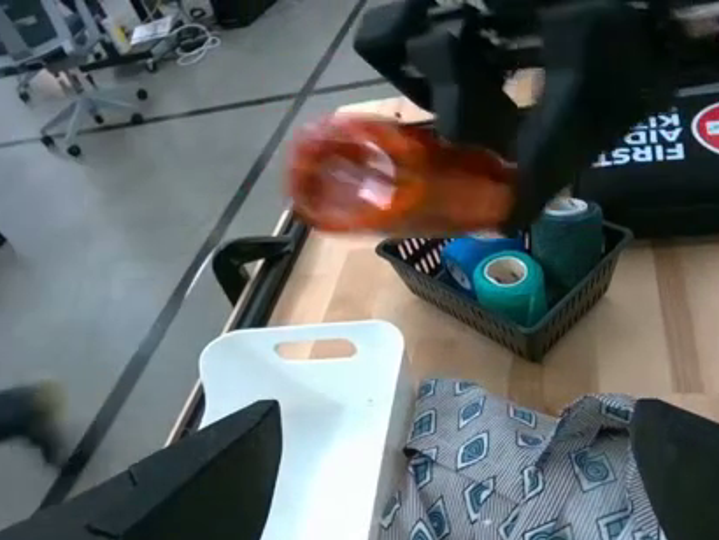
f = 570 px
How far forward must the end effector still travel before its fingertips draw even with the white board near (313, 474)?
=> 21 centimeters
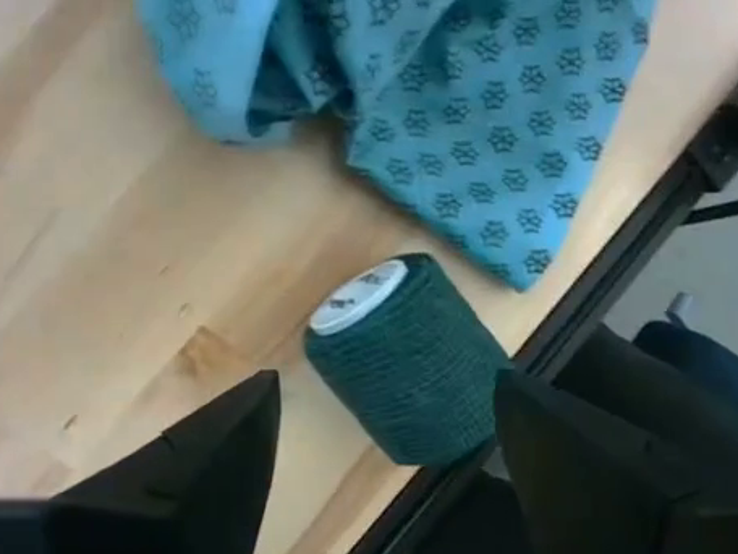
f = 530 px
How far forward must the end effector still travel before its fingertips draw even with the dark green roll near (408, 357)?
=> 3 centimeters
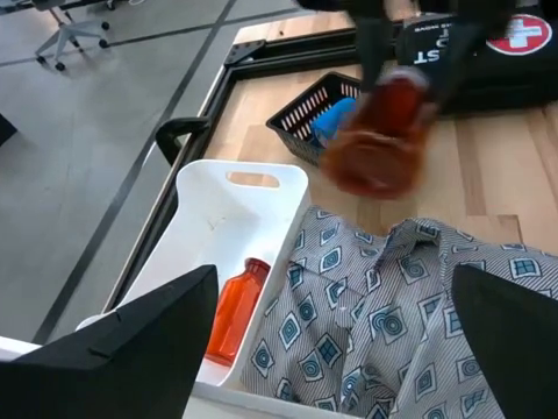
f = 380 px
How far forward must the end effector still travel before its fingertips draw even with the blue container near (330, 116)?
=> 33 centimeters
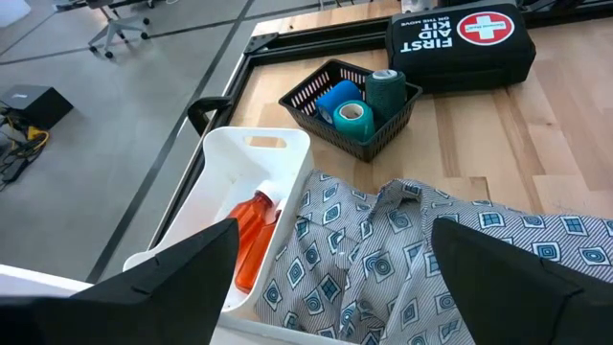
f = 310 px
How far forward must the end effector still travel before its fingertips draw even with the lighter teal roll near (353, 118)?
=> 27 centimeters
